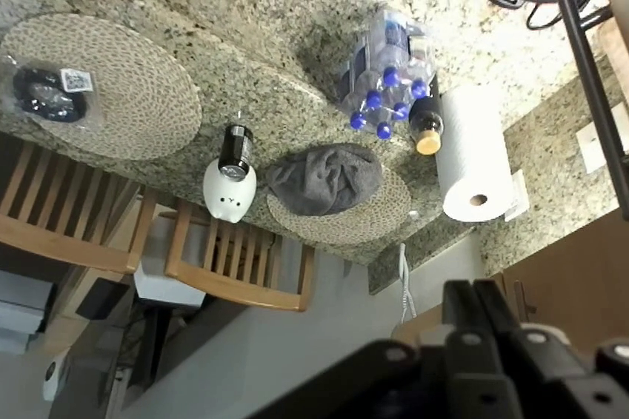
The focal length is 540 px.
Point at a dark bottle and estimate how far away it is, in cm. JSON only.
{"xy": [426, 112], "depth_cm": 110.6}
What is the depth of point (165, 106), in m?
1.123
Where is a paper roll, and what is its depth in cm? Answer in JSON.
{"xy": [477, 147], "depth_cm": 116.1}
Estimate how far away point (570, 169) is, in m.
1.173
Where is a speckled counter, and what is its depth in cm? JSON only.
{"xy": [257, 81], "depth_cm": 109.1}
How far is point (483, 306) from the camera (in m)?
0.150
